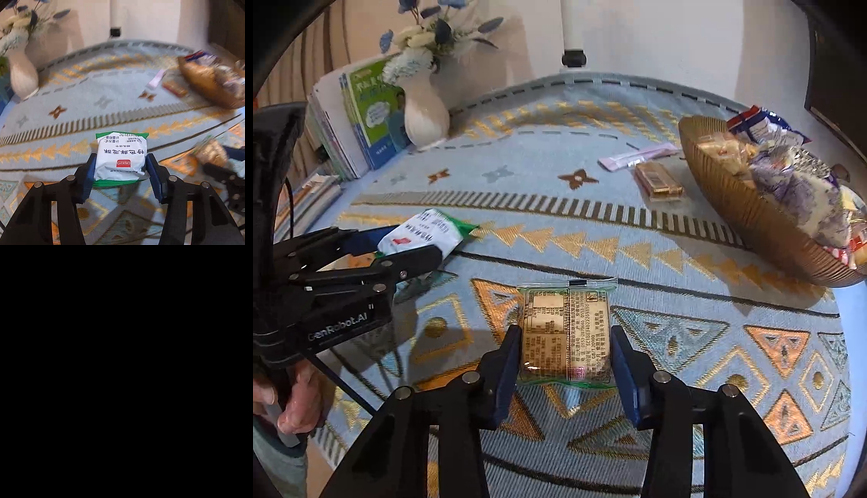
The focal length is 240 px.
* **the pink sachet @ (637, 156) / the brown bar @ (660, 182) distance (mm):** 77
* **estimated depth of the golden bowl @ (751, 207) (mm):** 109
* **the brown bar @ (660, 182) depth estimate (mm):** 207
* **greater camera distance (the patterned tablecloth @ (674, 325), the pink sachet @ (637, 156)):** pink sachet
